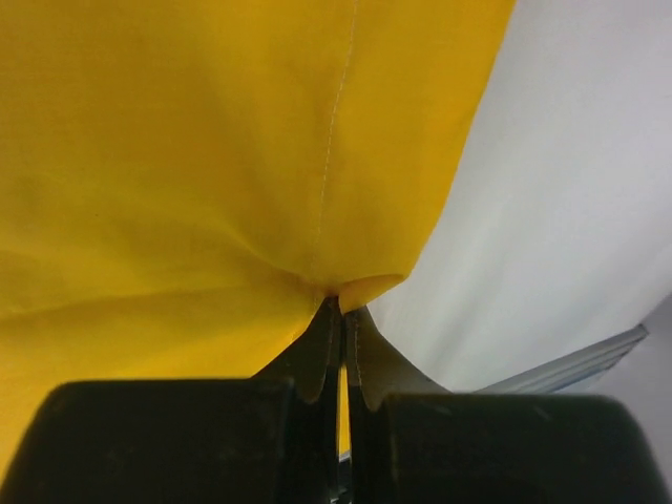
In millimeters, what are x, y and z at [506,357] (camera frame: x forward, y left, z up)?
(313, -127, -80)

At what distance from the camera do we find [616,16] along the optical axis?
116 millimetres

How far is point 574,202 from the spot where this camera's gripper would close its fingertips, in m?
0.118

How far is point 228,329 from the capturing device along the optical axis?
0.139m

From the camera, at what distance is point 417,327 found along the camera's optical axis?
208 millimetres

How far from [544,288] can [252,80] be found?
215mm

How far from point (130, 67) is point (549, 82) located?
0.115 meters

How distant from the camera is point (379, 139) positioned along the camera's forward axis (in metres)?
0.115

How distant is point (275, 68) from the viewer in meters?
0.092

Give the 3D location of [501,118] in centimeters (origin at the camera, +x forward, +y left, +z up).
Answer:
(12.6, -5.0, 4.2)

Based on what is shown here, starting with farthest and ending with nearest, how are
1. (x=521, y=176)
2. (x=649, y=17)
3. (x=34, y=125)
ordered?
(x=521, y=176)
(x=649, y=17)
(x=34, y=125)

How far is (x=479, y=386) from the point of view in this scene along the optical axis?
3.3 centimetres

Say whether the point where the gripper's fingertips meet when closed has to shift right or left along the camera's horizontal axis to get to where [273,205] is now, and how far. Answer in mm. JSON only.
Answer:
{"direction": "left", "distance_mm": 20}

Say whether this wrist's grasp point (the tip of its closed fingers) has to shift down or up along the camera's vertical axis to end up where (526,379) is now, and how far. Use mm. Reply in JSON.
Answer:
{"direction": "down", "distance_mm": 98}

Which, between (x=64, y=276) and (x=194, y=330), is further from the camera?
(x=194, y=330)

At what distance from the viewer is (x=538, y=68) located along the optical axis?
0.387 ft

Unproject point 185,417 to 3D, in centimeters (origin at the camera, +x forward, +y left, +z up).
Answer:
(3.2, 1.2, -1.3)

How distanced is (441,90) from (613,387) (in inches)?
22.34

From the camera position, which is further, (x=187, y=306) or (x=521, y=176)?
(x=521, y=176)

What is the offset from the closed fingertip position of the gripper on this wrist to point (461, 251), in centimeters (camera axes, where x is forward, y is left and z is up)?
(2.3, -5.0, 2.0)

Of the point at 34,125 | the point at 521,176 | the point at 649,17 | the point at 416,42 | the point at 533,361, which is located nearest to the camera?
the point at 34,125

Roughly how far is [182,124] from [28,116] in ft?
0.091

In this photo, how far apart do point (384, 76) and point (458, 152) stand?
0.129 feet

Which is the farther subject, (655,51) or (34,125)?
(655,51)

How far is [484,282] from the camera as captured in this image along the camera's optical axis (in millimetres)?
204

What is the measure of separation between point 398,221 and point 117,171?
0.276 feet

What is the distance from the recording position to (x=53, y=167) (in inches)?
3.35
